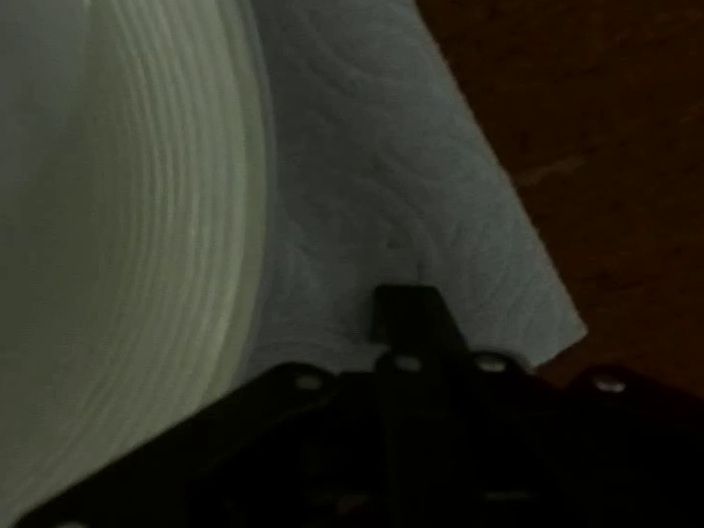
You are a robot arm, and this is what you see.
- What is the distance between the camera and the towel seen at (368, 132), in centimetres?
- roughly 15.8 centimetres
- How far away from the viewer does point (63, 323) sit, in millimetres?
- roughly 151 millimetres
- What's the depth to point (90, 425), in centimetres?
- roughly 14.8 centimetres
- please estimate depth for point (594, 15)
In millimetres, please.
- roughly 167 millimetres
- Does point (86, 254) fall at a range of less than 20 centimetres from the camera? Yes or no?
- yes
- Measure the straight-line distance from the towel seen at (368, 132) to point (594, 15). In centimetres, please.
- roughly 5.8 centimetres
